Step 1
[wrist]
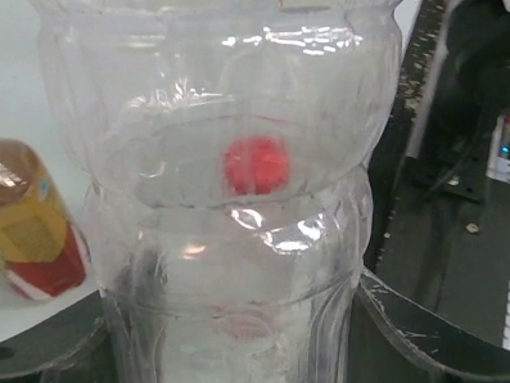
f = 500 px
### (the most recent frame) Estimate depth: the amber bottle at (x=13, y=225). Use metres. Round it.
Around 0.33 meters.

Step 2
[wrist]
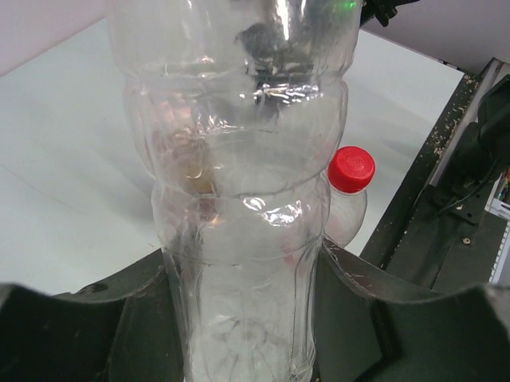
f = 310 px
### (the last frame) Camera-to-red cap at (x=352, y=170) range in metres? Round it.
Around 0.22 meters.

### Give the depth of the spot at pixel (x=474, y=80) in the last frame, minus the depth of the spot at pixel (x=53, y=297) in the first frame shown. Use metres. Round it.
0.21 meters.

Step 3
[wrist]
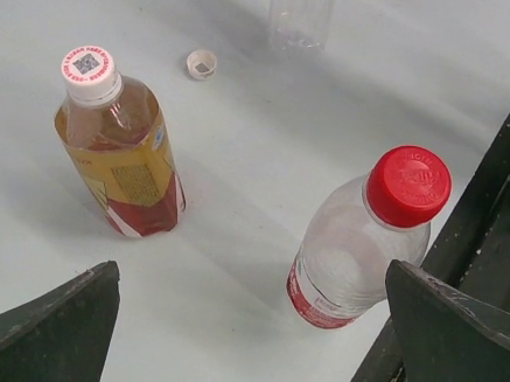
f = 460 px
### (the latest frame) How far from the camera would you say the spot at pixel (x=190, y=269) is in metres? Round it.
Around 0.39 meters.

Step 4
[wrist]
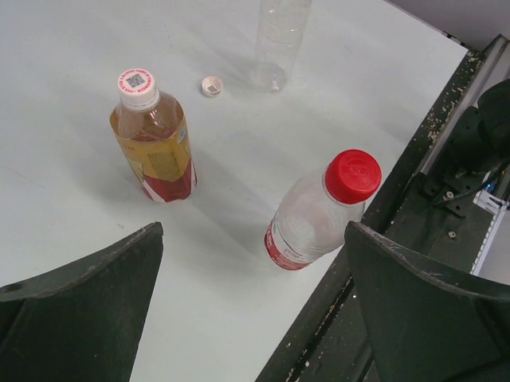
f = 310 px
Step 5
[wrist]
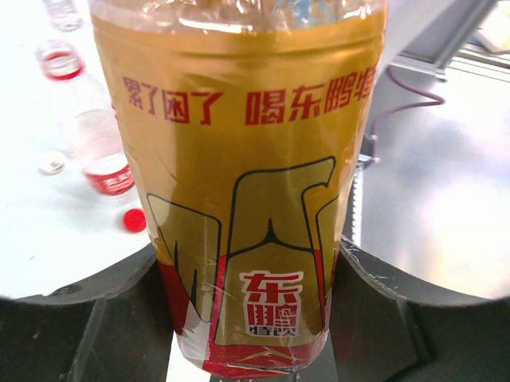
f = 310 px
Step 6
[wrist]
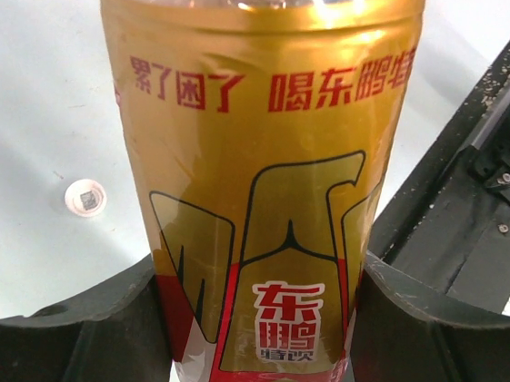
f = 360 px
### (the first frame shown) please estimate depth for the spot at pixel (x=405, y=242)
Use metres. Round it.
Around 0.46 meters.

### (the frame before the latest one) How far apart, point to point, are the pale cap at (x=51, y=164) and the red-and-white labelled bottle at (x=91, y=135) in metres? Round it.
Around 0.18 meters.

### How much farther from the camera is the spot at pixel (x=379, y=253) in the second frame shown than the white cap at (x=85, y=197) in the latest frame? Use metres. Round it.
0.12 meters.

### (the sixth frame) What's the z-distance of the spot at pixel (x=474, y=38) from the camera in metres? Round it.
Around 0.45 meters.

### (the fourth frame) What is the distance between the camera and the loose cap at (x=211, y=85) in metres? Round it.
Around 0.48 meters.

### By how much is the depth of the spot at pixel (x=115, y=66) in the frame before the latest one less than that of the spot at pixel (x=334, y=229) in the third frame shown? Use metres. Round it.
0.17 meters.

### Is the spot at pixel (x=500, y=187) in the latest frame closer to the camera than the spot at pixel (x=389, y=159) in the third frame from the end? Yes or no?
Yes.

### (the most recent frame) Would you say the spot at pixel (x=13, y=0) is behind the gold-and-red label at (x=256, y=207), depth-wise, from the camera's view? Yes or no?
Yes.

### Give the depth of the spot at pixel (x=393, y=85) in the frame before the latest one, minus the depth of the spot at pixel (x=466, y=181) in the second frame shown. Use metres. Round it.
0.16 meters.

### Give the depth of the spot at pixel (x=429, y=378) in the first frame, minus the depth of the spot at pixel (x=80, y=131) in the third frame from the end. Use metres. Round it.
-0.36 meters.

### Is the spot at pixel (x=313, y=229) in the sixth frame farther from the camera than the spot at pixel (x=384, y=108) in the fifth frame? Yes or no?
No.

